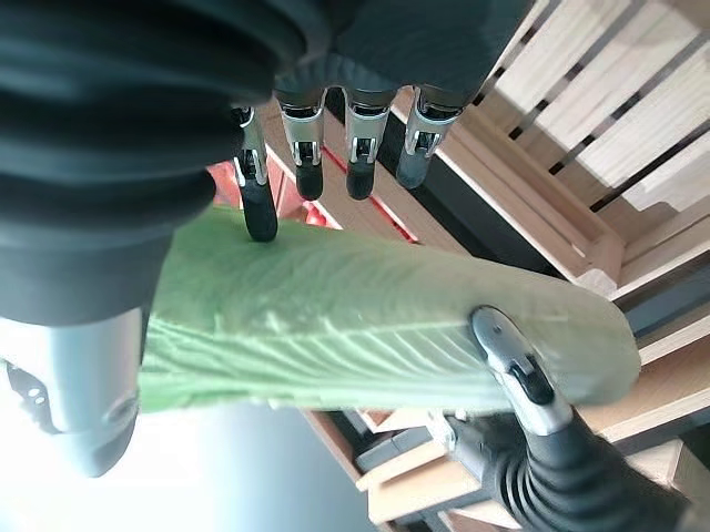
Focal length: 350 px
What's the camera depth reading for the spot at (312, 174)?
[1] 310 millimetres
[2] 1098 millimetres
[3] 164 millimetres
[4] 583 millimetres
[3]
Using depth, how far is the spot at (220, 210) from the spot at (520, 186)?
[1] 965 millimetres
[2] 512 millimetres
[2]
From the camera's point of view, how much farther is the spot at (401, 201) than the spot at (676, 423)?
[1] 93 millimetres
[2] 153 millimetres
[2]
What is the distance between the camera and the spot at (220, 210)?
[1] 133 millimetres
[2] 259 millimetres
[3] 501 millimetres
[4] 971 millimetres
[1]
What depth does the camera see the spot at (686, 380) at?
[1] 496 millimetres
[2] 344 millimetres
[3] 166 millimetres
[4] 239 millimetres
[2]
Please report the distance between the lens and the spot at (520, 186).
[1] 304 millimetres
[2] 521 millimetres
[2]
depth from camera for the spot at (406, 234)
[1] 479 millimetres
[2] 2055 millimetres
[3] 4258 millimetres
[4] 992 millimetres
[1]
